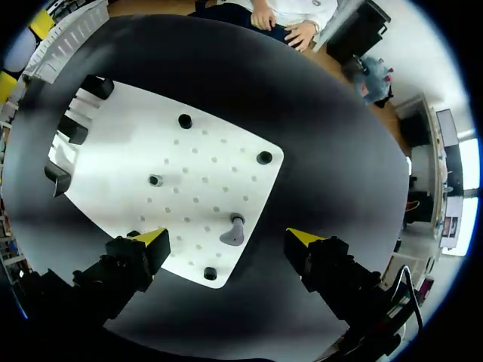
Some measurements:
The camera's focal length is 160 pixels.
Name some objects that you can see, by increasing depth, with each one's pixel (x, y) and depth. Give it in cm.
1. gray plastic knob: [235, 237], 10.8 cm
2. white perforated board: [147, 161], 13.5 cm

